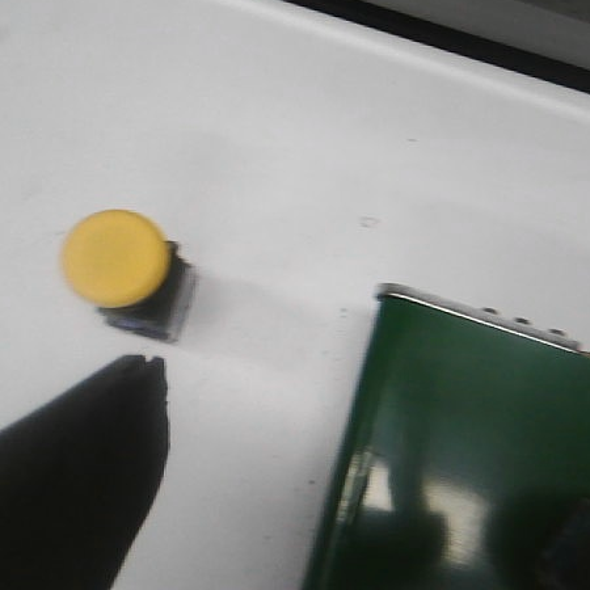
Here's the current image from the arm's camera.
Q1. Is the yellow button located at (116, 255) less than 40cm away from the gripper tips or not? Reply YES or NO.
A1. YES

